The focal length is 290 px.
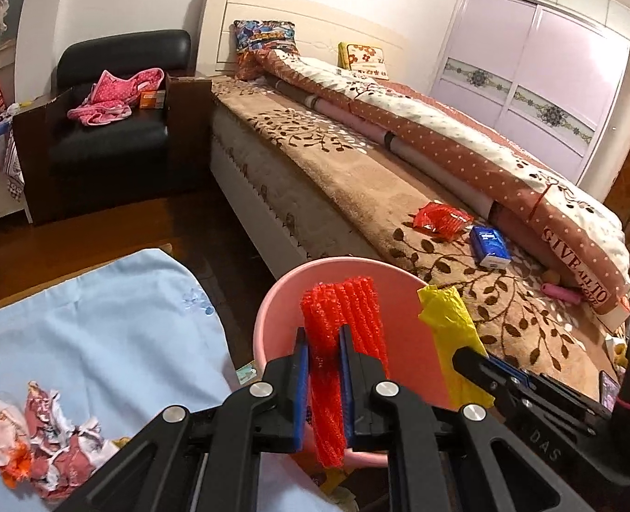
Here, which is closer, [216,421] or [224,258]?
[216,421]

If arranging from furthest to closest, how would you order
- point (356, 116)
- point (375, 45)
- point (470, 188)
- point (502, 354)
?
point (375, 45) > point (356, 116) > point (470, 188) > point (502, 354)

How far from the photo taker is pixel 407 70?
6.975 feet

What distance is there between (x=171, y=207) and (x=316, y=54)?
1407mm

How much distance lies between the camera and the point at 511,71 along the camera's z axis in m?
1.716

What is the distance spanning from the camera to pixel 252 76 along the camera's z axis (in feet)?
4.064

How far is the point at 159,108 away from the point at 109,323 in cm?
133.0

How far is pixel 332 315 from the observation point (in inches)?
4.77

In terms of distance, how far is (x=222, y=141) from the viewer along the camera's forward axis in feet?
3.373

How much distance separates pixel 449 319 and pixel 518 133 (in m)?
2.699

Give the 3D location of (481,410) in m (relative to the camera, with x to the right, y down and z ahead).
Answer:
(0.045, 0.042, 0.059)

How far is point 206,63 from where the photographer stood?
130.2 cm

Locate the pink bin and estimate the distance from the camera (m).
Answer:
(276, 295), 0.256 m

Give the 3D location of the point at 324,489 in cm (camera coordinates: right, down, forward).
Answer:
(1.1, 32.9, 30.3)

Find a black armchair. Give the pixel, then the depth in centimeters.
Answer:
(109, 128), 86.8 centimeters

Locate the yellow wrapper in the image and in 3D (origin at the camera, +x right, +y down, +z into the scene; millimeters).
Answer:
(450, 327), at (91, 48, 174)

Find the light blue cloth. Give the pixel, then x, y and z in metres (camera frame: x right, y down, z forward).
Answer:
[105, 327], at (-0.200, 0.066, 0.211)

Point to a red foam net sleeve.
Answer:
[346, 309]

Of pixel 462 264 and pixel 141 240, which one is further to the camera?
pixel 141 240

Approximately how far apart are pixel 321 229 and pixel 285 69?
34.81 inches

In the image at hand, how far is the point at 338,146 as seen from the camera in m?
0.669

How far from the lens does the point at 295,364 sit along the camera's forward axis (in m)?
0.089
